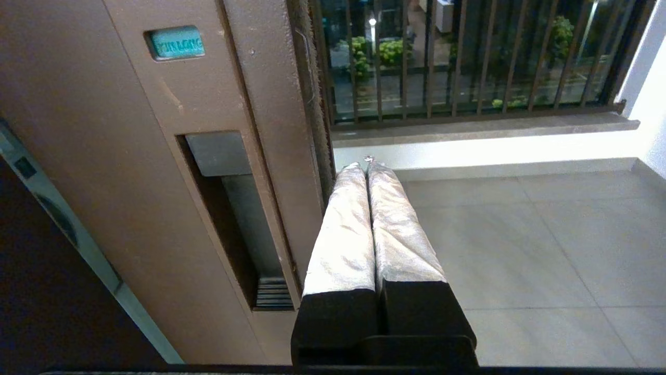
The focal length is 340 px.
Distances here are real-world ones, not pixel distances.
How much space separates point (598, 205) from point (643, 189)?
237mm

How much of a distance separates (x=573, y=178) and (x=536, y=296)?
77.0 centimetres

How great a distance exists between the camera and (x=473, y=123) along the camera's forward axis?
178.9 centimetres

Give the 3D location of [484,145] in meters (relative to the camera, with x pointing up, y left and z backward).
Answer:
(0.241, -0.762, -1.697)

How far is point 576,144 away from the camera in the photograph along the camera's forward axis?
1.642 metres

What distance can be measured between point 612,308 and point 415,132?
3.602 feet

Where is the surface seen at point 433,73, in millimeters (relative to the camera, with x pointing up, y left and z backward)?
(607, -510, -1705)

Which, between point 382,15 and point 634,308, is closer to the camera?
point 634,308

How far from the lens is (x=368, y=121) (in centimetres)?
188.5

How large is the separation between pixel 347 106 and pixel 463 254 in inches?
38.65

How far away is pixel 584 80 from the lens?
164.0cm

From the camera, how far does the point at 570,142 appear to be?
5.388 feet

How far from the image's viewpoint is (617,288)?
1.203m

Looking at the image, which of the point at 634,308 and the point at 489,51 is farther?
the point at 489,51

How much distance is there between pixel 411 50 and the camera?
65.08 inches

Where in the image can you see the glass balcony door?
(156, 172)

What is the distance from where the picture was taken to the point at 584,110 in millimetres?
1696
